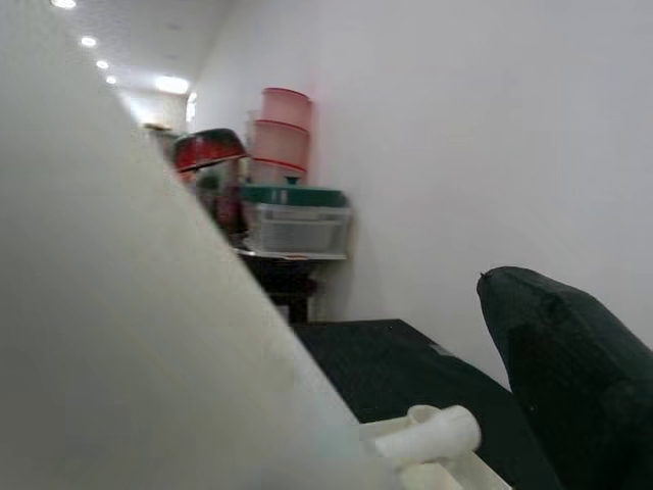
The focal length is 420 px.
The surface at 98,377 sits 7 cm from the camera.
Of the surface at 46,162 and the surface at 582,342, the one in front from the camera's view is the surface at 582,342.
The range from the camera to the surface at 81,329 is 7 cm.
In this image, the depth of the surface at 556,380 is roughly 7 cm.
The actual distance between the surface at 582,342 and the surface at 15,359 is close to 9 cm.
